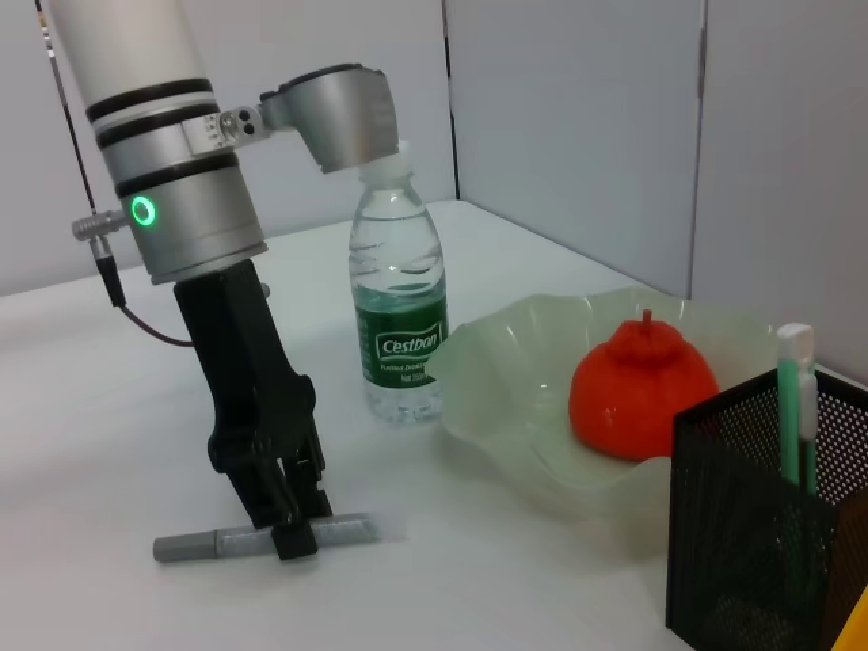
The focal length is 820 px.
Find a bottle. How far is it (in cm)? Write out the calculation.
Location: (396, 254)
Edge pixels: (353, 288), (444, 277)
Span in pixels = √((444 - 353)² + (288 - 277)²) = 92 px
Real span ≈ 5.7 cm
Depth = focal length · real span / span in pixels = 820 · 5.7 / 92 = 50.8 cm
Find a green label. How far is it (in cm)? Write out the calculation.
Location: (399, 342)
Edge pixels: (360, 351), (442, 340)
Span in pixels = √((442 - 360)² + (351 - 340)²) = 83 px
Real span ≈ 5.3 cm
Depth = focal length · real span / span in pixels = 820 · 5.3 / 83 = 52.4 cm
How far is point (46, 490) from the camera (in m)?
0.50
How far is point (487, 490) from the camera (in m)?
0.47
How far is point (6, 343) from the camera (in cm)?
70.7
